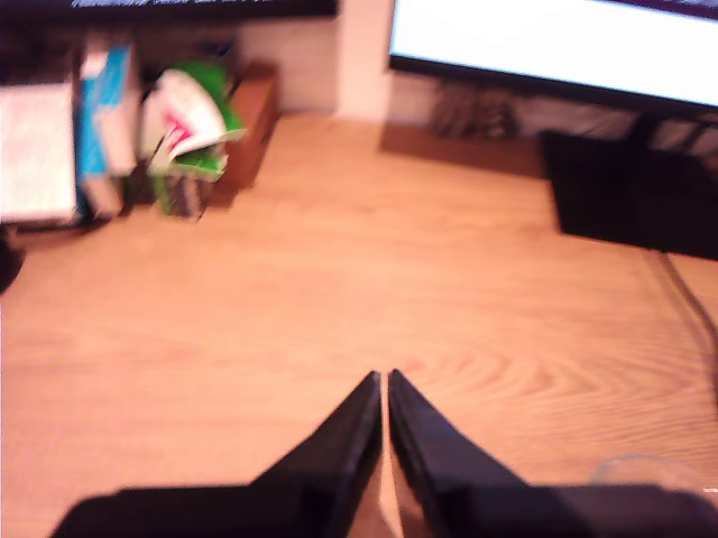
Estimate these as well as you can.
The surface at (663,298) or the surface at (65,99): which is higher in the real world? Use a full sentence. The one that's higher is the surface at (65,99).
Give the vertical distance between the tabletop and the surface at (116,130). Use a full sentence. Measured up from the tabletop, the surface at (116,130) is at 0.080 m.
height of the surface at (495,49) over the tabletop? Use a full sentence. Relative to the tabletop, the height of the surface at (495,49) is 0.137 m.
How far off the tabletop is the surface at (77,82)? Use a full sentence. The surface at (77,82) is 0.072 m above the tabletop.
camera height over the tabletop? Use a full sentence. The camera is 0.283 m above the tabletop.
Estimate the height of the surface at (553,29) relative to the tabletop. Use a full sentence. The surface at (553,29) is 0.158 m above the tabletop.
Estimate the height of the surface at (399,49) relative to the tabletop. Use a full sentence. The surface at (399,49) is 0.125 m above the tabletop.
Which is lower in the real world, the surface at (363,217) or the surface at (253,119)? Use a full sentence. The one that's lower is the surface at (363,217).
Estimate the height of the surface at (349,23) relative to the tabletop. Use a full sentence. Relative to the tabletop, the height of the surface at (349,23) is 0.099 m.
